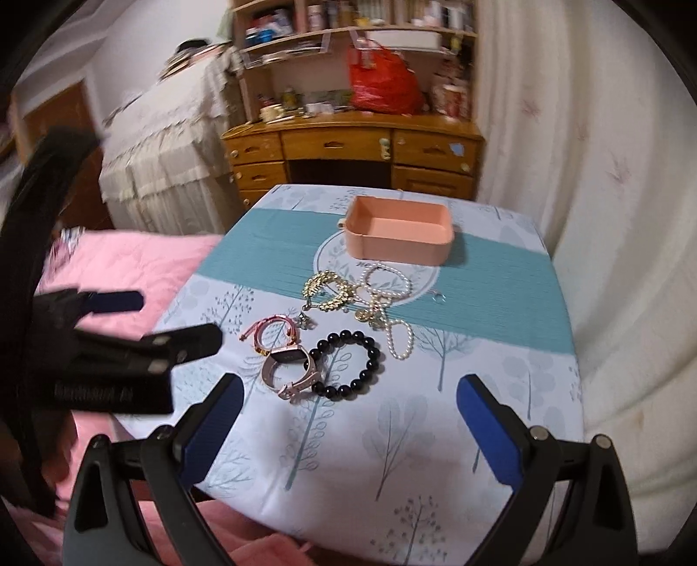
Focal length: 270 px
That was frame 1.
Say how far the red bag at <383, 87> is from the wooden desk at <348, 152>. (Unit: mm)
339
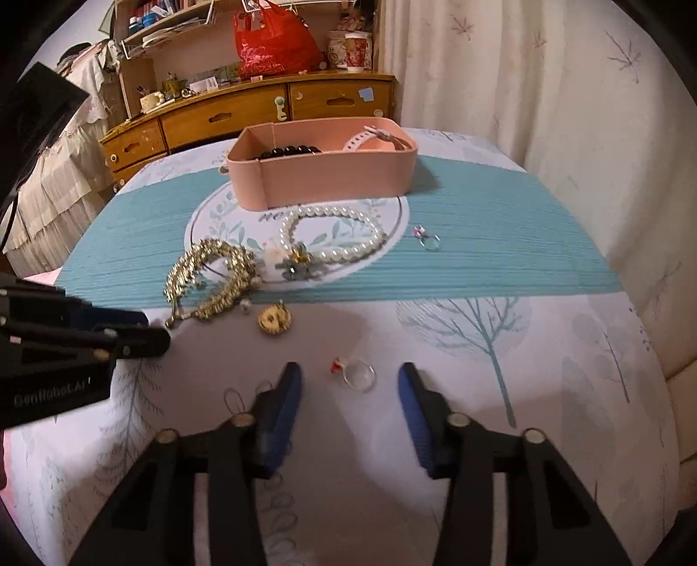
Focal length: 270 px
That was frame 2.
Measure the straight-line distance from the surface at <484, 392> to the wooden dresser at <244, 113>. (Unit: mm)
982
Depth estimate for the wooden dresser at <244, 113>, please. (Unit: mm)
687
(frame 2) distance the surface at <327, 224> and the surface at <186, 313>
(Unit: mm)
124
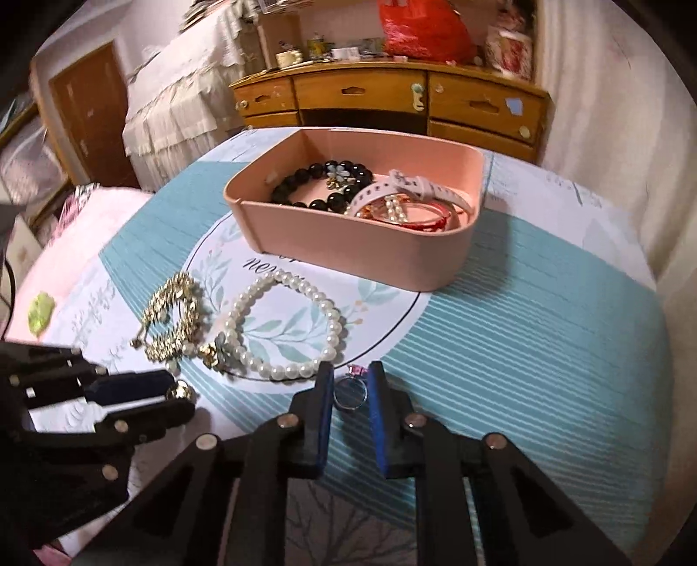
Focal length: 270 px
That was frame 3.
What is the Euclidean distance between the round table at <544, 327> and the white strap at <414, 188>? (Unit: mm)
114
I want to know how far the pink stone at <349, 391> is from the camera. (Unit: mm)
128
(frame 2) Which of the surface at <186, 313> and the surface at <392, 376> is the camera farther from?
surface at <186, 313>
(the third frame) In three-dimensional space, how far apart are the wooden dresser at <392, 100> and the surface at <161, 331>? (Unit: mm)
850
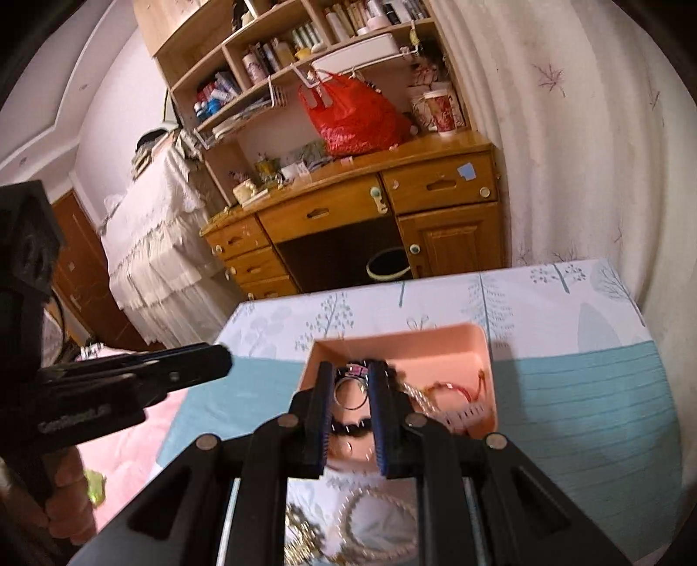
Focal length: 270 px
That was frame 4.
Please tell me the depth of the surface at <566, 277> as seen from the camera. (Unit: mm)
260
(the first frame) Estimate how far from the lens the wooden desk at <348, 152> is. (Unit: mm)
995
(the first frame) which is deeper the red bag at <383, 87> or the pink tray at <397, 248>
red bag
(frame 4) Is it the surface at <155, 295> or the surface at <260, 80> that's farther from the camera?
surface at <155, 295>
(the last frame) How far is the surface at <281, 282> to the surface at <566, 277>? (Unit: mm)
1060
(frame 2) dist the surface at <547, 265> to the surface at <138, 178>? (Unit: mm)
585
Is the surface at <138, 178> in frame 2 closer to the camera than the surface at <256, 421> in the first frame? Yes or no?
No
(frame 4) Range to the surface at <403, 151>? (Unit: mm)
743
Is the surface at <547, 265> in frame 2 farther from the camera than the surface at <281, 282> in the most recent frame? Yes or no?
No
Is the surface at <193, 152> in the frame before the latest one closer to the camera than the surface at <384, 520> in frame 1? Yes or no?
No
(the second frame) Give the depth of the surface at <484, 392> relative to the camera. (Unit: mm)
122
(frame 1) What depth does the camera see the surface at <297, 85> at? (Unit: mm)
1200
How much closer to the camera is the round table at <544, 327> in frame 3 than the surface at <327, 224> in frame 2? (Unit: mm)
73
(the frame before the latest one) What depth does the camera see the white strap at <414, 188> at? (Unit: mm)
126
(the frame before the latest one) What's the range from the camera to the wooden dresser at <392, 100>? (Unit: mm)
649
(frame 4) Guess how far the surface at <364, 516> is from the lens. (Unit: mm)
171
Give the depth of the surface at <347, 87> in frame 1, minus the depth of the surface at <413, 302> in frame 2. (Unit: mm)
1015
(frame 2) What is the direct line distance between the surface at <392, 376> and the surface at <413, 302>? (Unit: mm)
49
